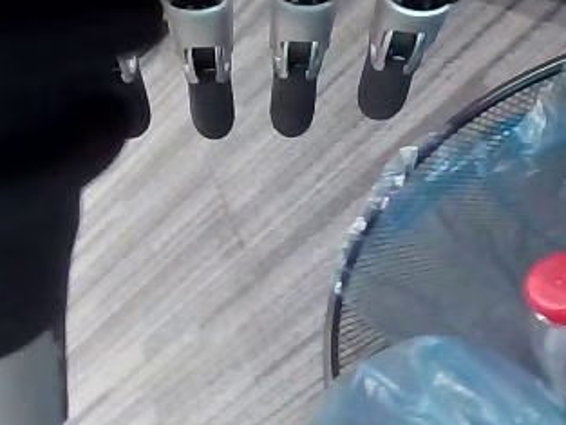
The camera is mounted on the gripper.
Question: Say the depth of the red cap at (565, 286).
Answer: 23.8 centimeters

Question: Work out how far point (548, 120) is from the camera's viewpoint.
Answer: 24.9 centimeters

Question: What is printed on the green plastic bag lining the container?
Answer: The bag is blue, and no print is visible

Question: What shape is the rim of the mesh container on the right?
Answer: Round

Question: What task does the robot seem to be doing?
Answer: Possibly throwing away a bottle

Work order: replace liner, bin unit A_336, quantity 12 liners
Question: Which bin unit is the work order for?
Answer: A_336

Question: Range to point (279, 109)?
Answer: 17.2 centimeters

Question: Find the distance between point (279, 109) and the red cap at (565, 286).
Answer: 15.0 centimeters

